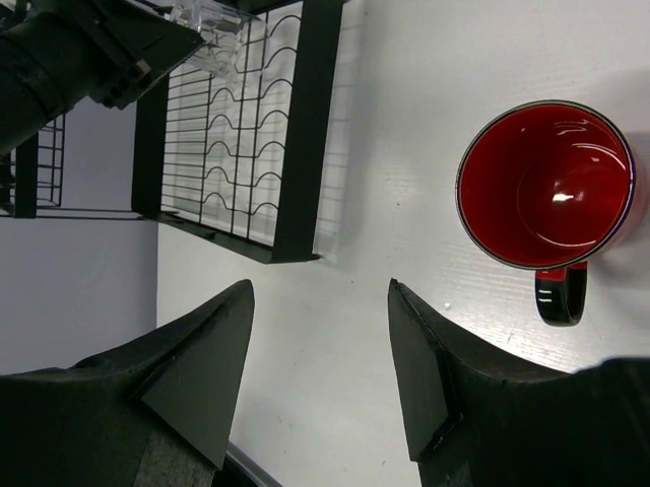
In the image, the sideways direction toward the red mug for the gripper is right.
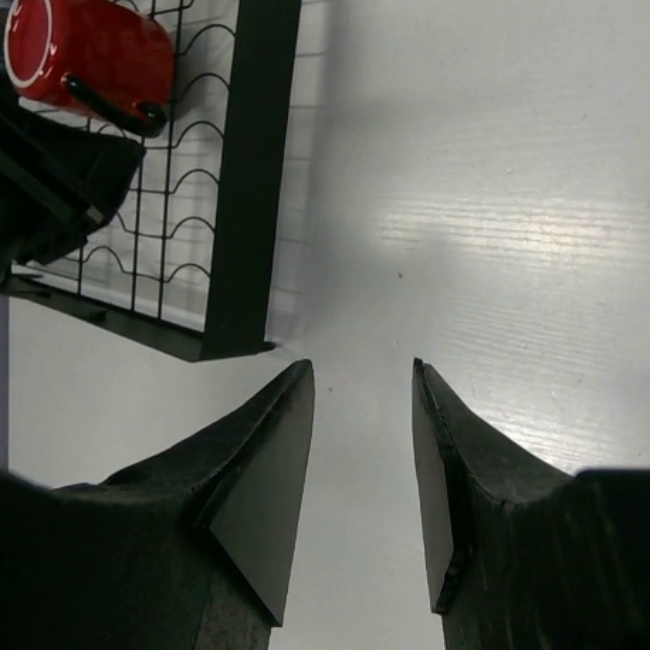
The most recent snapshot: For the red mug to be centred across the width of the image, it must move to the right.
